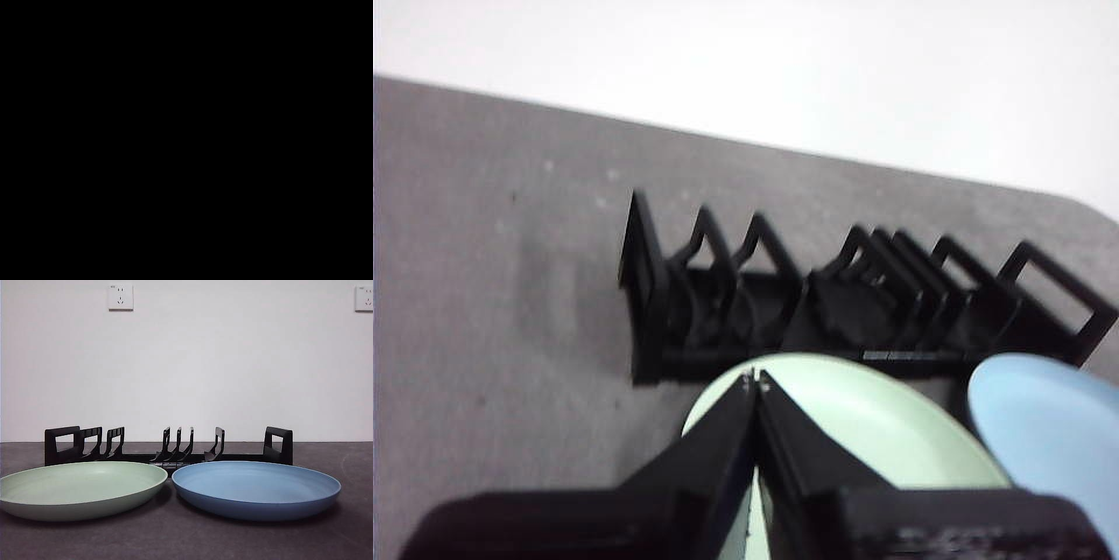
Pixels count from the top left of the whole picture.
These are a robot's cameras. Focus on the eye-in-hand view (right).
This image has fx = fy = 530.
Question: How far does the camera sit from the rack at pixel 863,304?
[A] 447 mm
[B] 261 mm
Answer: A

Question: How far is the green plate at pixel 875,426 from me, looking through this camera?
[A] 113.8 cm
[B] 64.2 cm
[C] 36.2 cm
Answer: C

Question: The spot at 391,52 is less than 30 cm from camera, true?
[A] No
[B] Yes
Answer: A

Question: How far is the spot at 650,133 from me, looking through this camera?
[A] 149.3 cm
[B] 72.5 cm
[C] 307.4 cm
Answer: B

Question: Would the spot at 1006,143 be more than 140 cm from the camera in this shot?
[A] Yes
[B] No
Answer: B

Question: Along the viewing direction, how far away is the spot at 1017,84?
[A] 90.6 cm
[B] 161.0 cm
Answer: A

